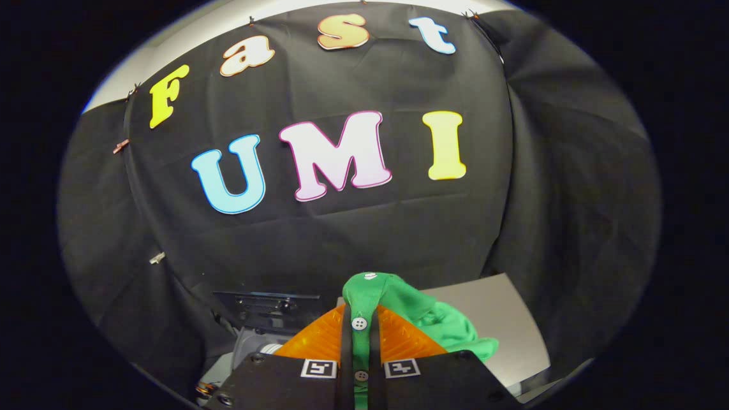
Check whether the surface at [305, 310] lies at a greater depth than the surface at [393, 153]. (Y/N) N.
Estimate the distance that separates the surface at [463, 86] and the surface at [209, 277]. 155.5 cm.
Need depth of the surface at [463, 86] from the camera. 62.5 cm.
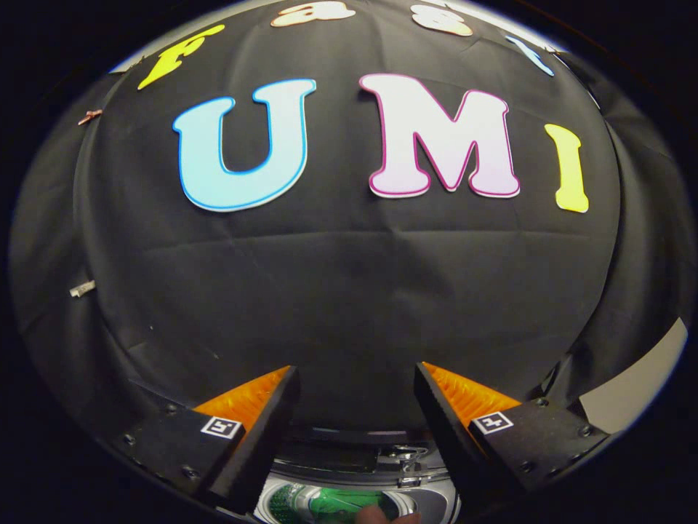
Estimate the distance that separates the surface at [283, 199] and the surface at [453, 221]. 33.3 cm.
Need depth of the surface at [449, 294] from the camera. 49.0 cm.
